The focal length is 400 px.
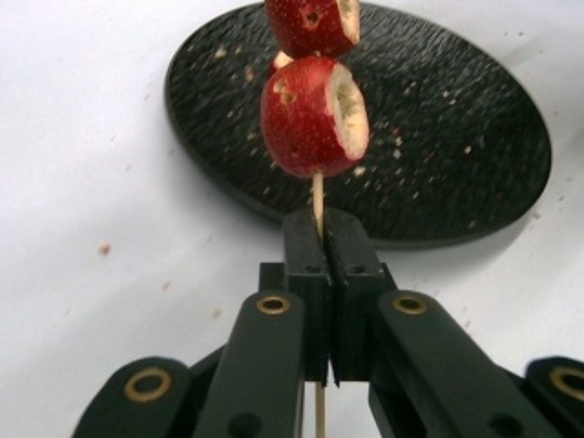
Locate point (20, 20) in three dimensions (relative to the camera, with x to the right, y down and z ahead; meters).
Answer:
(-0.184, -0.134, 0.259)

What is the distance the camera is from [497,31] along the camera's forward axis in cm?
33.5

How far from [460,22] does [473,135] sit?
6.56 inches

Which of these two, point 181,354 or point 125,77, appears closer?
point 181,354

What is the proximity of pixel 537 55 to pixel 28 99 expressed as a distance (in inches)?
14.28

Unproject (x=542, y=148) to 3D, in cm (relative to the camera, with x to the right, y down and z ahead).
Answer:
(13.1, -3.7, 21.1)

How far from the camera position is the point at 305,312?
0.068m

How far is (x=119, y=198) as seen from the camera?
0.183 m

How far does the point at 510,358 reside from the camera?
0.161 metres

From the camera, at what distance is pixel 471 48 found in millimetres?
266

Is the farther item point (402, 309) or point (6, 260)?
point (6, 260)

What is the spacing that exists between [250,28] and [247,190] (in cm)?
14.2

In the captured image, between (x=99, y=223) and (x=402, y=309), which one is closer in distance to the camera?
(x=402, y=309)

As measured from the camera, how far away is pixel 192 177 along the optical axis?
0.196 meters

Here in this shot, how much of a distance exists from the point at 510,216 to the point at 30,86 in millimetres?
263

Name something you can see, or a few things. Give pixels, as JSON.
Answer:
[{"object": "thin wooden skewer", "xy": [318, 194]}]

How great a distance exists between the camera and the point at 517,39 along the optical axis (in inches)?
13.00

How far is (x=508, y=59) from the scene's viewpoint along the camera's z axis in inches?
12.16
